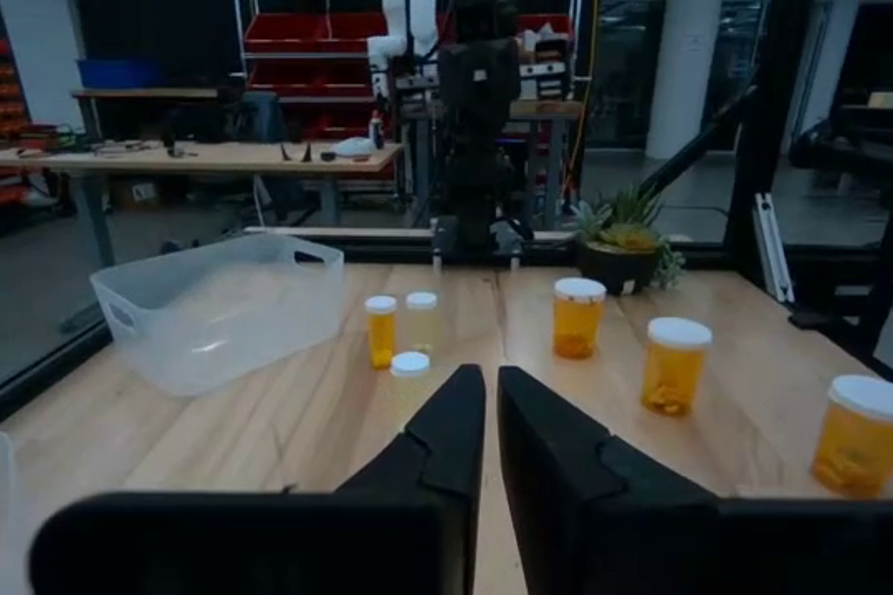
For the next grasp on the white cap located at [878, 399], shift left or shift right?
right

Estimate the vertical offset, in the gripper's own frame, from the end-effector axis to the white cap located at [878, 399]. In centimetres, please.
down: 11.1 centimeters

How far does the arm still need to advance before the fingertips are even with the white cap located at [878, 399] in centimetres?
18.8 centimeters

